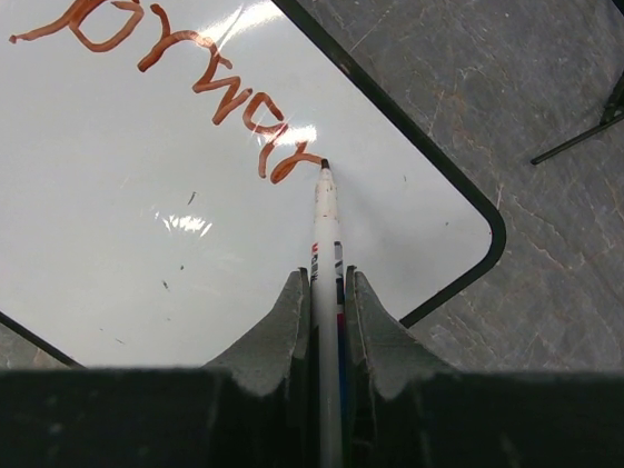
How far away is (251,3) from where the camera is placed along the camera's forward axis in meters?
0.15

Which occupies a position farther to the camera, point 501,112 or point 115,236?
point 501,112

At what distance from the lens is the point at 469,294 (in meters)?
0.37

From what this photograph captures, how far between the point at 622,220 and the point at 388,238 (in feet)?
1.13

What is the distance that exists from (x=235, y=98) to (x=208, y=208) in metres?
0.05

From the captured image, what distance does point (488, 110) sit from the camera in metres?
0.37

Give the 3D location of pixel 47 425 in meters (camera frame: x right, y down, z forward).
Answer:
(-0.018, 0.013, 0.033)

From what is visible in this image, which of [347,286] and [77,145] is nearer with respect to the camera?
[347,286]

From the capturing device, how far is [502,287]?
0.38 meters

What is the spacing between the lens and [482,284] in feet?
1.23

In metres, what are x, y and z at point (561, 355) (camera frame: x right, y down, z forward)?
(0.214, 0.104, 0.402)

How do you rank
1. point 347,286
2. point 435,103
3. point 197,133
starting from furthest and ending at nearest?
point 435,103 > point 197,133 > point 347,286

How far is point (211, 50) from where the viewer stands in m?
0.16

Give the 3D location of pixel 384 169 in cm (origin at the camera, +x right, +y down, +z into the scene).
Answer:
(2.7, -2.4, 17.9)

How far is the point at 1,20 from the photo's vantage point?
0.566ft

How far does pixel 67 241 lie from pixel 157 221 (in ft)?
0.15

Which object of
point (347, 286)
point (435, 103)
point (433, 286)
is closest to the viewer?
point (347, 286)

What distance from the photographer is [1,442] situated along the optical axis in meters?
0.03

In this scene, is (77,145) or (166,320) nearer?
(77,145)

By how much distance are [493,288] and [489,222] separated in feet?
0.69

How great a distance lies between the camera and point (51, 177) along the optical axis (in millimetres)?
202

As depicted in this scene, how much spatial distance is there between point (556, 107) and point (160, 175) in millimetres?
348

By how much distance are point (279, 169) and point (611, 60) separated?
0.39 meters
